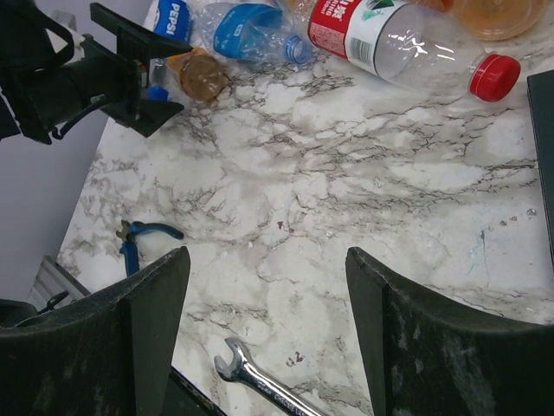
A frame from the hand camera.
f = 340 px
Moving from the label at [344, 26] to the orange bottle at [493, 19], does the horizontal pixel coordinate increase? Yes.
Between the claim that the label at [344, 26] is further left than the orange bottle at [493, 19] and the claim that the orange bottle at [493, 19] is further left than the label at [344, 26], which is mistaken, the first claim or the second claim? The second claim.
